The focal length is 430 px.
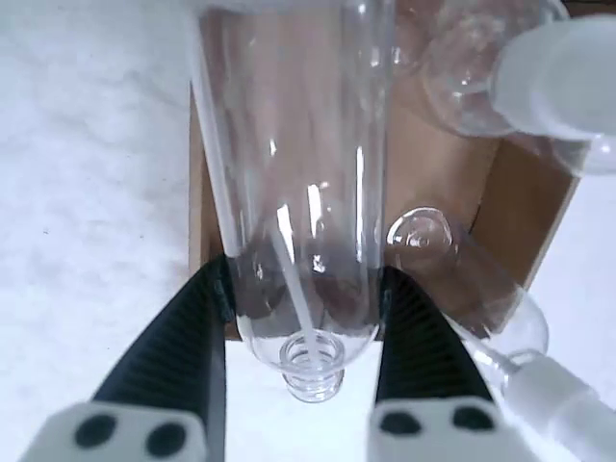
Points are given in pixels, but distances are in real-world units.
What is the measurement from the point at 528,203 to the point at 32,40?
0.751 ft

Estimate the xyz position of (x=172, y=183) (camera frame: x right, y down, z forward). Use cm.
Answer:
(-6.9, -2.3, 21.1)

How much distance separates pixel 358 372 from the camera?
28.9cm

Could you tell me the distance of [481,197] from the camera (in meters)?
0.242

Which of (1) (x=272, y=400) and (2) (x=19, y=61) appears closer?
(2) (x=19, y=61)

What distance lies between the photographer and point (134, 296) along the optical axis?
9.19 inches

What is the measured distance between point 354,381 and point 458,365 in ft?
0.689

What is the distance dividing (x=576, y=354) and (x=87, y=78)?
352mm

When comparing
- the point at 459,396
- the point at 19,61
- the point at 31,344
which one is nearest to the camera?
the point at 459,396

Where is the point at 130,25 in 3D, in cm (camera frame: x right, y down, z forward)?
(-7.6, -8.4, 17.8)

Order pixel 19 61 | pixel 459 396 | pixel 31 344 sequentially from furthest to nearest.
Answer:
pixel 31 344, pixel 19 61, pixel 459 396

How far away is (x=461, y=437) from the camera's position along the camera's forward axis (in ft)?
0.243

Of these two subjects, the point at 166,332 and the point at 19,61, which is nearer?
the point at 166,332

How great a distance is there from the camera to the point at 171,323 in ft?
0.346

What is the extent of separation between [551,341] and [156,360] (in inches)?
11.78

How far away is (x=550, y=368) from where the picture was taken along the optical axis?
0.161m

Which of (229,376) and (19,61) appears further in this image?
(229,376)

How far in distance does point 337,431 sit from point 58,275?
20.8 centimetres

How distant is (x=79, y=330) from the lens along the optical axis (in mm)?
237

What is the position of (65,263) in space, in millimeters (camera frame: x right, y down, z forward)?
(-126, 16, 219)

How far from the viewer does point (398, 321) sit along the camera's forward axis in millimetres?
110

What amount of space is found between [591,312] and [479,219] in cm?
13.1

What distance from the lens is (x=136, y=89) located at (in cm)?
18.9
